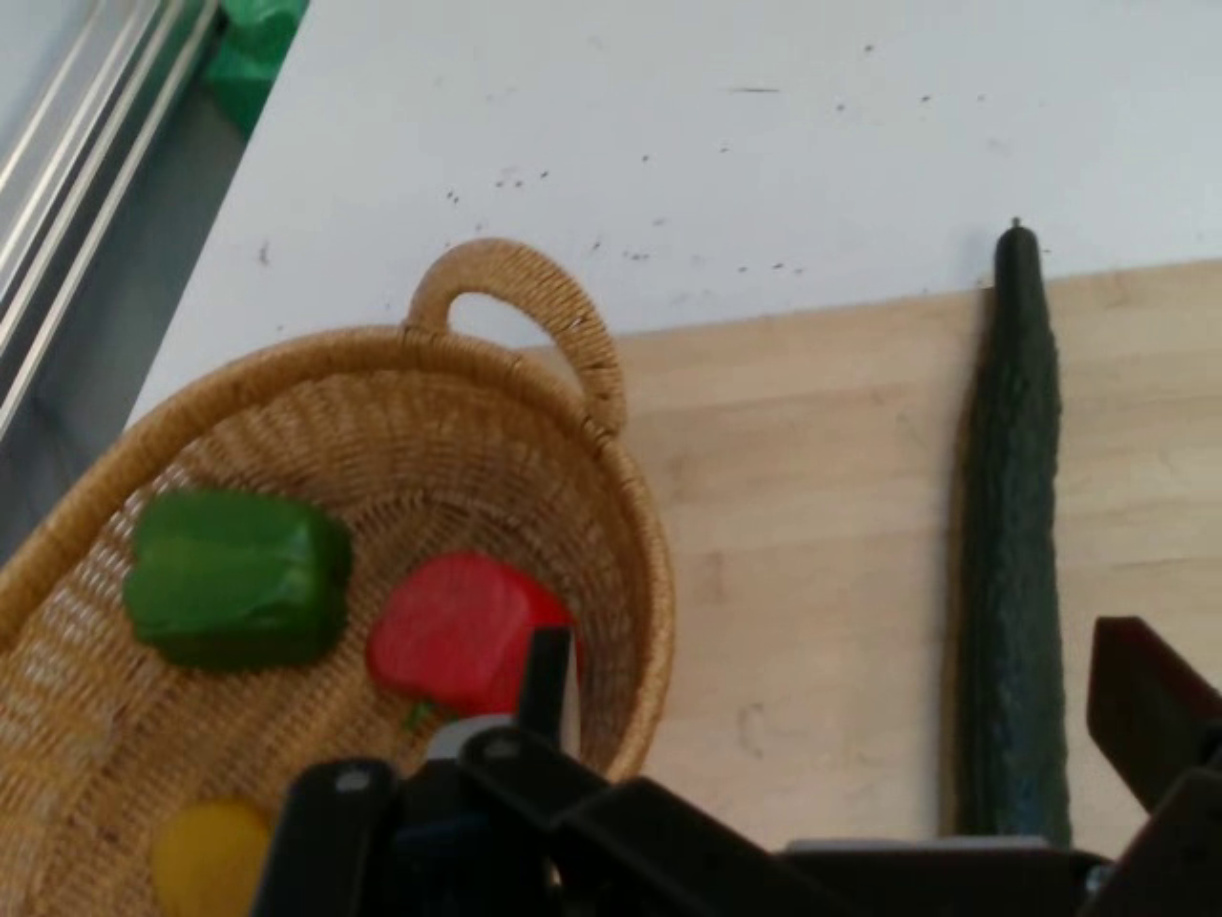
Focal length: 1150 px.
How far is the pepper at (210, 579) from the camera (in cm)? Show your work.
True size ≈ 8.2 cm
Edges: (132, 570), (342, 594)
Size in the image = √((342 - 132)² + (594 - 570)²) = 211 px
Distance = focal length · true size / size in the image = 1150 · 8.2 / 211 = 44.7 cm
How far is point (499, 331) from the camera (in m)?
0.60
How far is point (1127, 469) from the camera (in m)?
0.49
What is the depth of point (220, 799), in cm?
44.2
